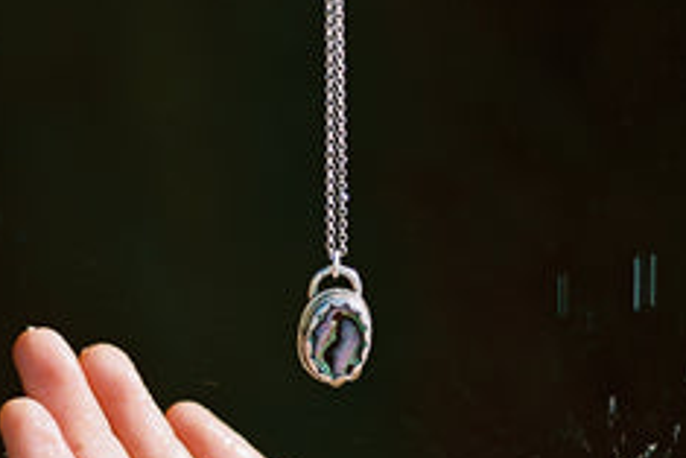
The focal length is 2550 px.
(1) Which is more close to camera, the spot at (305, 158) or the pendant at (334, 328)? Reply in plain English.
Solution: Should be the pendant at (334, 328).
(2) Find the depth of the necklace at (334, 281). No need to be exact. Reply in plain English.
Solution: I'd estimate 552 mm.
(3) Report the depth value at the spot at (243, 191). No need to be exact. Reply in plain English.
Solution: It's about 672 mm away.
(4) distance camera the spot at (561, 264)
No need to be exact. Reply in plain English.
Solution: The spot at (561, 264) sits about 666 mm away.
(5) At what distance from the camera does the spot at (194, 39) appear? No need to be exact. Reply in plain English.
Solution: It's about 667 mm away.
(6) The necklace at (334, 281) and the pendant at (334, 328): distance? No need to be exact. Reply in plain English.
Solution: Close to 22 mm.
